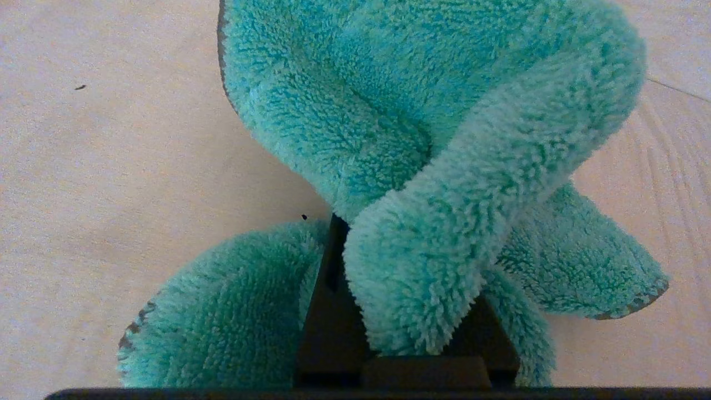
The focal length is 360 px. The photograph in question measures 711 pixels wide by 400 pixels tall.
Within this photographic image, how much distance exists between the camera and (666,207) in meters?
0.15

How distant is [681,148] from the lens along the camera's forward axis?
6.30 inches

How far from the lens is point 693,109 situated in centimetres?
17.4

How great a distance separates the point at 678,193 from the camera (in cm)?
15.1

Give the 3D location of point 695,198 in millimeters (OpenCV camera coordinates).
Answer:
(143, -1, 150)

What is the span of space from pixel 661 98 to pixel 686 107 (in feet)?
0.04

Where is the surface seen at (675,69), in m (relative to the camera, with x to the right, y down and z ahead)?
(0.168, -0.069, 0.187)

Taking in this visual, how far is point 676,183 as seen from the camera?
6.03 inches

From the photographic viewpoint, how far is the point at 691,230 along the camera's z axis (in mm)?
143

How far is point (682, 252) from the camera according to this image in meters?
0.14

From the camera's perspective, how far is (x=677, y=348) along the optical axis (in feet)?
0.41

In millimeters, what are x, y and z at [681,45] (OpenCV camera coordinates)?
(179, -86, 196)

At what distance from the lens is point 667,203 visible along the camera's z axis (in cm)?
15.0
